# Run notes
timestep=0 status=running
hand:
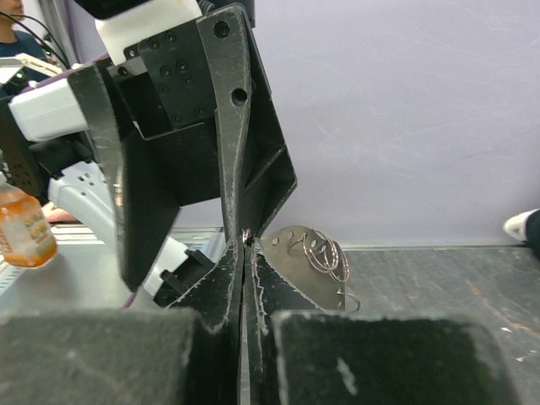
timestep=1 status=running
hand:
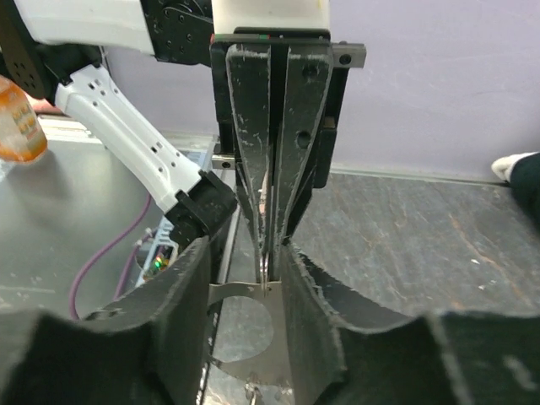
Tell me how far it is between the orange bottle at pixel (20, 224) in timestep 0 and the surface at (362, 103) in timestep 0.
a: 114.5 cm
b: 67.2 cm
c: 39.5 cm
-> b
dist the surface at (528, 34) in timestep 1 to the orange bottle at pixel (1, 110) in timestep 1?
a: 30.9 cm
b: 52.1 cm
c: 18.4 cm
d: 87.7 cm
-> d
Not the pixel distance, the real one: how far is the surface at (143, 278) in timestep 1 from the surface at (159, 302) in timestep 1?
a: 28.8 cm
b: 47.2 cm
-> b
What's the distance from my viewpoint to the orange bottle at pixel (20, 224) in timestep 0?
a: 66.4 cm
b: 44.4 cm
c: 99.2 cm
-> a
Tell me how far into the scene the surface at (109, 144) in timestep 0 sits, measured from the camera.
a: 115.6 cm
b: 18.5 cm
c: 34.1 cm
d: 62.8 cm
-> b
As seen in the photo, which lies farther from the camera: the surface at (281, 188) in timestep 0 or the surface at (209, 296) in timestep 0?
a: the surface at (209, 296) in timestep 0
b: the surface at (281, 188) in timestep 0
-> b
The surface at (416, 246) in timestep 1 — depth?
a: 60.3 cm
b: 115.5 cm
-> a
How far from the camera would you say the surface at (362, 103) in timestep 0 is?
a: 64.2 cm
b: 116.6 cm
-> a
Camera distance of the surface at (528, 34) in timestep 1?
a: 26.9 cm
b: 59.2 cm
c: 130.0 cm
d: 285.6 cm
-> b
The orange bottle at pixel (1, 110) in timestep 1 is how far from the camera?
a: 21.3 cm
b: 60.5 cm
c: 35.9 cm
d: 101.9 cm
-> b
